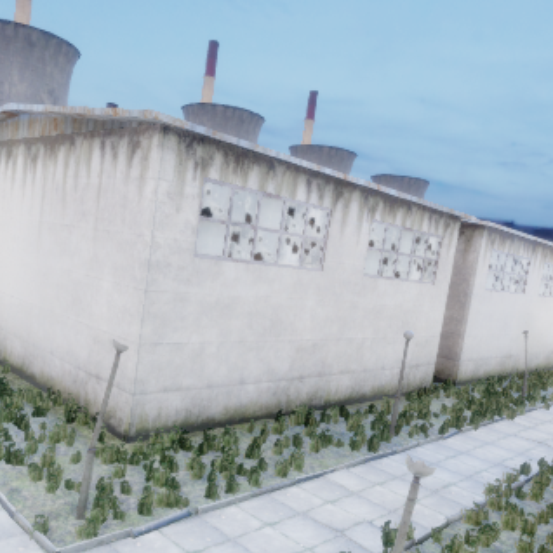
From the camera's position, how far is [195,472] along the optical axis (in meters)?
12.2

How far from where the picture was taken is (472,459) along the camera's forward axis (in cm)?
1680

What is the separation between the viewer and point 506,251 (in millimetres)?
30108

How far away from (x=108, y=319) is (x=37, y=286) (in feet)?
14.6

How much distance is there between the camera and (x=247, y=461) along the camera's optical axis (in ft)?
45.4

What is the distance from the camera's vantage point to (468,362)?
94.0ft

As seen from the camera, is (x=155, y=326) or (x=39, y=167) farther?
(x=39, y=167)

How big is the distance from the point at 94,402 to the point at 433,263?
17.1 metres

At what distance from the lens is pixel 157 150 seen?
1358cm

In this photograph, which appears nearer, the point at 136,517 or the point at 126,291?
the point at 136,517

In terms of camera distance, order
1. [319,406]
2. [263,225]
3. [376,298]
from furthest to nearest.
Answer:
[263,225]
[376,298]
[319,406]

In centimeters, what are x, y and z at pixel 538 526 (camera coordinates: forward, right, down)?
(1274, 592, 571)

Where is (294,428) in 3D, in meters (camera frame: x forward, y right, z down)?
(17.17, 0.53, 4.78)

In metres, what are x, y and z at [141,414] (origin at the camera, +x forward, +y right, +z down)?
(13.97, -3.51, 3.59)

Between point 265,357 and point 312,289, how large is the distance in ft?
9.43

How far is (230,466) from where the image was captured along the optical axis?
12.5 m

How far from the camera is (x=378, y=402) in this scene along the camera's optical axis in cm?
2225

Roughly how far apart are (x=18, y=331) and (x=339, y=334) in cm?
1119

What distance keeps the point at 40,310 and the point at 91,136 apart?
576 centimetres

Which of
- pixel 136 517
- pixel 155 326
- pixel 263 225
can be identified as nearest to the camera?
pixel 136 517

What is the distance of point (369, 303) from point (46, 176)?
39.9 feet

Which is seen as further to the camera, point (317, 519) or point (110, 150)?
point (110, 150)

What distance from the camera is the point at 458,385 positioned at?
2815 cm
